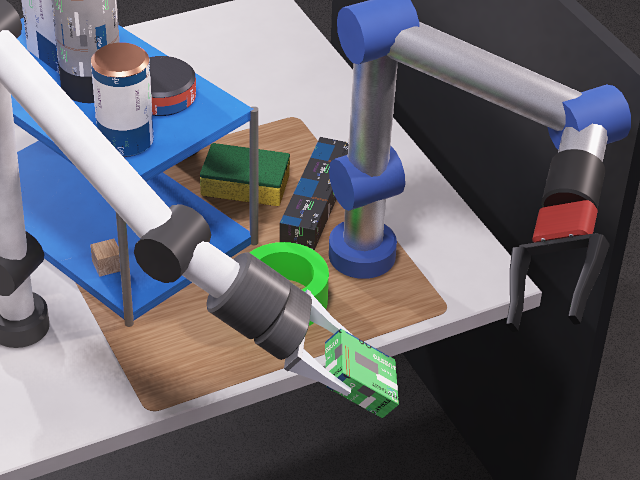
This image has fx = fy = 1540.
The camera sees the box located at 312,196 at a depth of 2.05 m.
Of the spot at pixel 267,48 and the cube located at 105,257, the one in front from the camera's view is the cube located at 105,257.
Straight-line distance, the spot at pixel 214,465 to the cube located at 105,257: 0.69 m.
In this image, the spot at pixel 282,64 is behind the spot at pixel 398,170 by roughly 0.43 m.
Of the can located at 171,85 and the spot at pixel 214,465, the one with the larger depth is the spot at pixel 214,465.
